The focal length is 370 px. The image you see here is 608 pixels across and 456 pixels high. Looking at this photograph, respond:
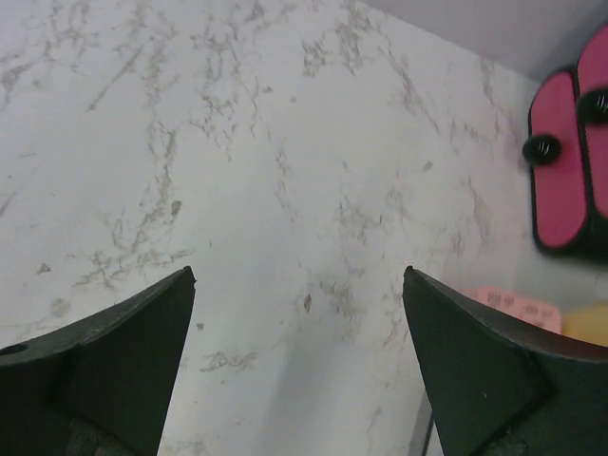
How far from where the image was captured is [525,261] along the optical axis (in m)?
0.329

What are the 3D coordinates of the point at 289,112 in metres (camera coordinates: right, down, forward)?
(-0.012, -0.109, 0.348)

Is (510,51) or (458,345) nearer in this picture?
(458,345)

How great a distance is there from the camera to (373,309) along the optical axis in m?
0.291

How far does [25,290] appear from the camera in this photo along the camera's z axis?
0.257m

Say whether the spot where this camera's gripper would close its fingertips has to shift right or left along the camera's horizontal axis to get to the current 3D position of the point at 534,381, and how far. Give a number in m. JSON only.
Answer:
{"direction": "right", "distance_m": 0.044}

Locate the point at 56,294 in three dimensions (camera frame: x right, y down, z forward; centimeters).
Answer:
(-17.3, 4.7, 25.9)

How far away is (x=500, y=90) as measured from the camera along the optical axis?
40.4 centimetres

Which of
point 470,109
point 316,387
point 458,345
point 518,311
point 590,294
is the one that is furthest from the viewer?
point 470,109

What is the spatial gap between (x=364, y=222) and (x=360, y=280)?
0.051 m

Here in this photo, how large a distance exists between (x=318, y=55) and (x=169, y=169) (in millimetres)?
195

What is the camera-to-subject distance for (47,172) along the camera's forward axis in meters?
0.290

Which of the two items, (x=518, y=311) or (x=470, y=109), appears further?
(x=470, y=109)

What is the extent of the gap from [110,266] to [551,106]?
0.416 meters

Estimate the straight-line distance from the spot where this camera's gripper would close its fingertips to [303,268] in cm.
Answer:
14.6

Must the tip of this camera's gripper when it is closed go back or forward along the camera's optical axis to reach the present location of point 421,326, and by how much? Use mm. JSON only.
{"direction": "back", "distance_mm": 19}

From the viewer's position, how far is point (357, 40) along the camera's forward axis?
0.397 meters

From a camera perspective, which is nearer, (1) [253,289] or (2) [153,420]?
(2) [153,420]

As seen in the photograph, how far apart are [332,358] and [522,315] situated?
0.434 ft

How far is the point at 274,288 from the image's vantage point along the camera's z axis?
11.22 inches

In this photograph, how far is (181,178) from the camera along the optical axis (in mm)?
307

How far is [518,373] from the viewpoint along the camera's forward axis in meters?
0.072

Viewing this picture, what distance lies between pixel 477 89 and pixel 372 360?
309 millimetres

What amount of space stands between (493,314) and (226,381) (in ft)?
0.678

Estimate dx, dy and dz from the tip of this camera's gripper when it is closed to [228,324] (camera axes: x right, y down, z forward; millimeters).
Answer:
(-52, 49, 122)

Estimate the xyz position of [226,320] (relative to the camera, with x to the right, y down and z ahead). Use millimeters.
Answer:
(-55, 67, 271)

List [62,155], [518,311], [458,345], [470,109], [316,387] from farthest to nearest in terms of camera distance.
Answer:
1. [470,109]
2. [62,155]
3. [316,387]
4. [518,311]
5. [458,345]
